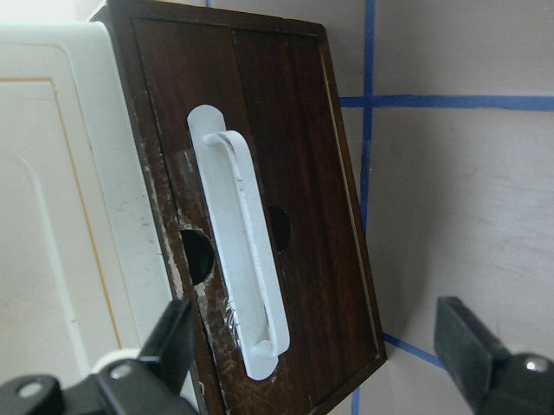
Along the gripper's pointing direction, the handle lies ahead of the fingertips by 12.3 centimetres.
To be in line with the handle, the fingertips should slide 4.6 centimetres left.
